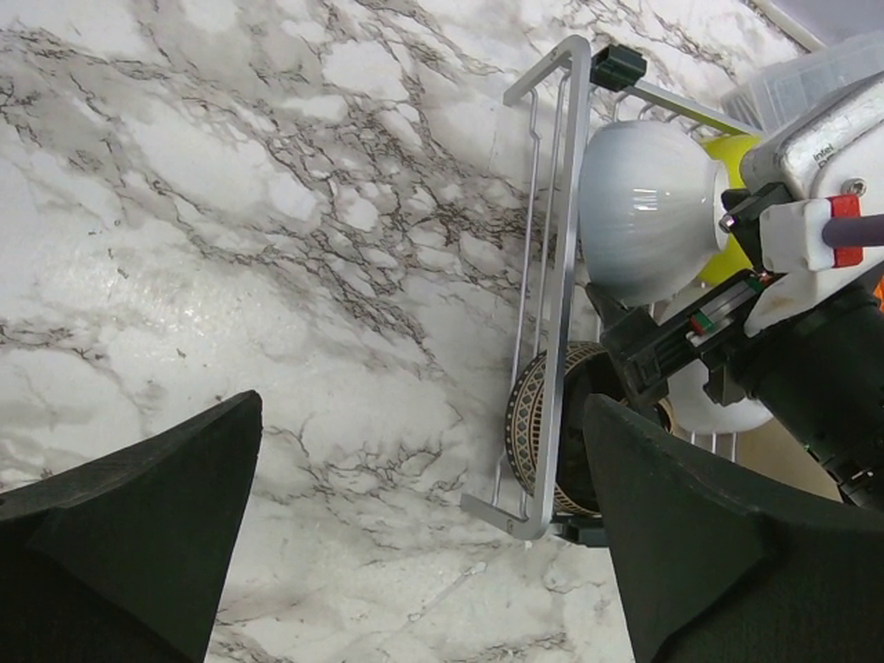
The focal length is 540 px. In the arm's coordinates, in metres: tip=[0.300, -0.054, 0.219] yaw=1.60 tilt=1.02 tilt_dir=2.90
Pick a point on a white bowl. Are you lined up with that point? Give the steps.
White bowl: pixel (652, 187)
Spot straight below the gripper: (303, 394)
Gap right in the picture ≈ 0.165 m
Gap up in the picture ≈ 0.115 m
Picture right, in the arm's axes = (cos(yaw), sin(yaw)) = (cos(1.60), sin(1.60)) = (-0.029, 1.000)
Picture up, in the arm's axes = (-sin(yaw), cos(yaw)) = (-1.000, -0.029)
Move = gap right * picture right + gap up * picture up = 0.165 * (-0.029, 1.000) + 0.115 * (-1.000, -0.029) = (-0.120, 0.162) m
Target = tip + move = (0.300, -0.054) + (-0.120, 0.162) = (0.180, 0.108) m
Distance to move = sqrt((-0.120)^2 + 0.162^2) = 0.202 m
Lined up (within 0.02 m)? 0.202 >= 0.02, so no
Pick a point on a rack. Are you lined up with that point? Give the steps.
Rack: pixel (572, 61)
Spot straight below the gripper: (303, 394)
Gap right in the picture ≈ 0.137 m
Gap up in the picture ≈ 0.199 m
Picture right, in the arm's axes = (cos(yaw), sin(yaw)) = (cos(1.60), sin(1.60)) = (-0.029, 1.000)
Picture up, in the arm's axes = (-sin(yaw), cos(yaw)) = (-1.000, -0.029)
Move = gap right * picture right + gap up * picture up = 0.137 * (-0.029, 1.000) + 0.199 * (-1.000, -0.029) = (-0.203, 0.131) m
Target = tip + move = (0.300, -0.054) + (-0.203, 0.131) = (0.097, 0.077) m
Distance to move = sqrt((-0.203)^2 + 0.131^2) = 0.242 m
Lined up (within 0.02 m)? 0.242 >= 0.02, so no
